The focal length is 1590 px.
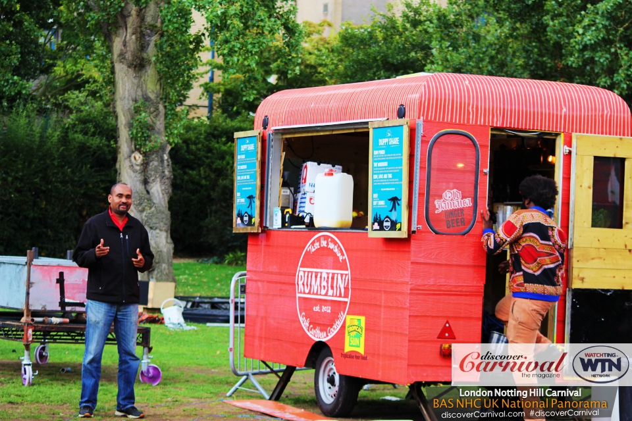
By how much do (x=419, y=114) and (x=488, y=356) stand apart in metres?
2.16

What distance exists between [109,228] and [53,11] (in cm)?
2506

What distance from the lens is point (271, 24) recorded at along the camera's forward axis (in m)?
30.0

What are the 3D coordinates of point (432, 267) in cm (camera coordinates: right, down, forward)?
(96, 47, 1322)

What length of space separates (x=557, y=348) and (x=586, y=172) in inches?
62.2

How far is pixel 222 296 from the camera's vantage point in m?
37.3

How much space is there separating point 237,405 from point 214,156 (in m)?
32.7

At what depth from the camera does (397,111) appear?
13501 millimetres

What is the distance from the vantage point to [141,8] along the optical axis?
33036 millimetres

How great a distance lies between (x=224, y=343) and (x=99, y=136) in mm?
19629

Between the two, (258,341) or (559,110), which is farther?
(258,341)

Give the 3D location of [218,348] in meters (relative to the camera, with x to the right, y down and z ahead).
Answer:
(-1.45, 2.08, 23.88)

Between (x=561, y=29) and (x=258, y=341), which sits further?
(x=561, y=29)

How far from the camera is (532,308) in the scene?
1280 centimetres

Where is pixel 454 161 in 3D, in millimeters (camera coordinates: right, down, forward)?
(1156, -409, 13298)

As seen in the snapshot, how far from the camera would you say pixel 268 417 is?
14.4 m

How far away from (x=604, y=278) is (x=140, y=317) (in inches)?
572

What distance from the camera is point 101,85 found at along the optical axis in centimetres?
4927

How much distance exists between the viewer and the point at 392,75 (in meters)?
42.6

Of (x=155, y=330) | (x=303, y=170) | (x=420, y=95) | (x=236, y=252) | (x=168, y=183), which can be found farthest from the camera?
(x=236, y=252)

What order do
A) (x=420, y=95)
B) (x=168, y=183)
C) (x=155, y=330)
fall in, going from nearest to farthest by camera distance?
(x=420, y=95) → (x=155, y=330) → (x=168, y=183)

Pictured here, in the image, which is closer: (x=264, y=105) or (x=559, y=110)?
(x=559, y=110)

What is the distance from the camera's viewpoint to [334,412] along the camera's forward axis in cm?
1471
